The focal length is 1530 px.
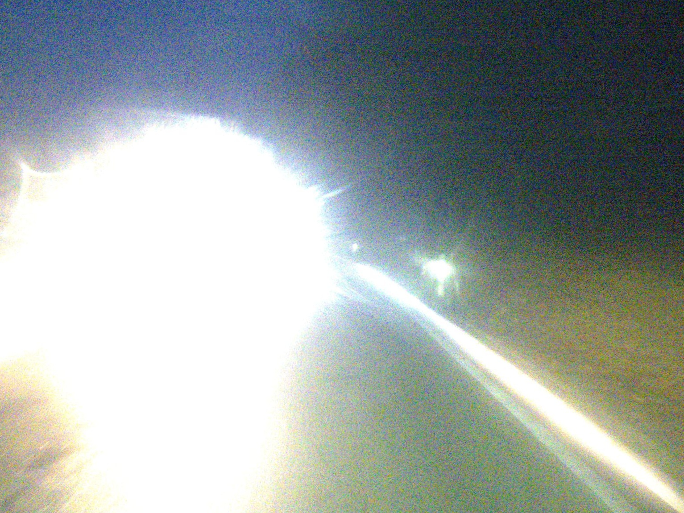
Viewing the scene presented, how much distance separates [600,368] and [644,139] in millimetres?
18198

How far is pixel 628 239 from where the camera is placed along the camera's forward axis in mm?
26126

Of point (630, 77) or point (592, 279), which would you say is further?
point (630, 77)

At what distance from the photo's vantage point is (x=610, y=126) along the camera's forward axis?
38.0 m

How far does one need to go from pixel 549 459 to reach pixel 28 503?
3.60 metres

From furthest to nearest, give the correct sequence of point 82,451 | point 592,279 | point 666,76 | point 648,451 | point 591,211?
point 591,211 → point 666,76 → point 592,279 → point 82,451 → point 648,451

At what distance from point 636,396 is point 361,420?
2333mm

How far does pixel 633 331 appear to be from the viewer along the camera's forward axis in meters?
17.8

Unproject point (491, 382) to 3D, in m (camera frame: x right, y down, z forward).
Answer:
(1.53, 1.28, 15.58)

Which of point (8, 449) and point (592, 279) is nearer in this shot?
point (8, 449)

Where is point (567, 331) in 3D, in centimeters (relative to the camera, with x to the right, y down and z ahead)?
(307, 101, 2078)

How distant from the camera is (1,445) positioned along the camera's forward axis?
10887 millimetres

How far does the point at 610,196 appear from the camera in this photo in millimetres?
37268

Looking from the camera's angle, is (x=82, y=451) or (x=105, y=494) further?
(x=82, y=451)

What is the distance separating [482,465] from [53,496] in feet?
9.68

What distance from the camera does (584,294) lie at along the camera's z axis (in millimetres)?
23260

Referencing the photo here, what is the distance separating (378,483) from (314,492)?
415 mm

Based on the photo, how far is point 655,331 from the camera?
56.4 ft

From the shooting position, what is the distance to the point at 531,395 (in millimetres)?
14056

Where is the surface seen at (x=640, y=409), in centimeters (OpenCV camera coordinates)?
(233, 119, 1195)

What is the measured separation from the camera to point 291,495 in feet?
28.7

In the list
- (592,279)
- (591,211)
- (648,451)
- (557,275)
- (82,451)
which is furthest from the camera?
(591,211)

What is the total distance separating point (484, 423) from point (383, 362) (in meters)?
5.70
